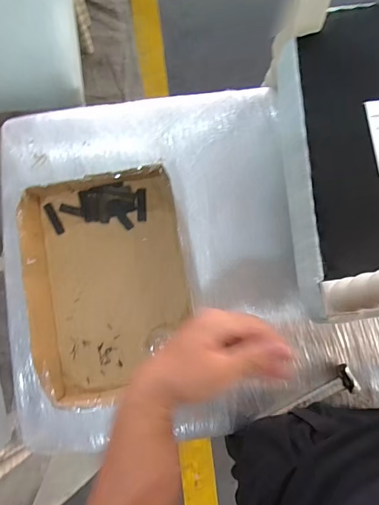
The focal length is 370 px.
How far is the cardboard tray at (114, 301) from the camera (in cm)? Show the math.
Edges: (103, 174), (103, 403)
Physical size ≈ 37.1 cm
Size in the image = 403 - 174 = 229 px
Distance = focal length × physical size / size in the image = 370 × 37.1 / 229 = 59.9 cm
